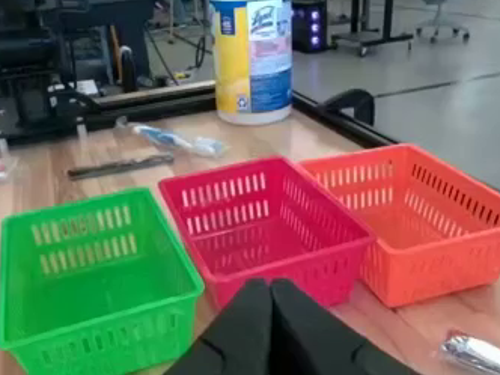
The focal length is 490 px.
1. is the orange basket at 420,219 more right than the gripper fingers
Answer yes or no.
yes
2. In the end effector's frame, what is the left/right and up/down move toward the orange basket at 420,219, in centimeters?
right by 16.1 cm / down by 9.7 cm
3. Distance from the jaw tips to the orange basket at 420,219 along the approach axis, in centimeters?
roughly 30.0 cm
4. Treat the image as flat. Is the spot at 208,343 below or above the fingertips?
below
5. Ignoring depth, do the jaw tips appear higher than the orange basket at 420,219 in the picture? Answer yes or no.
no
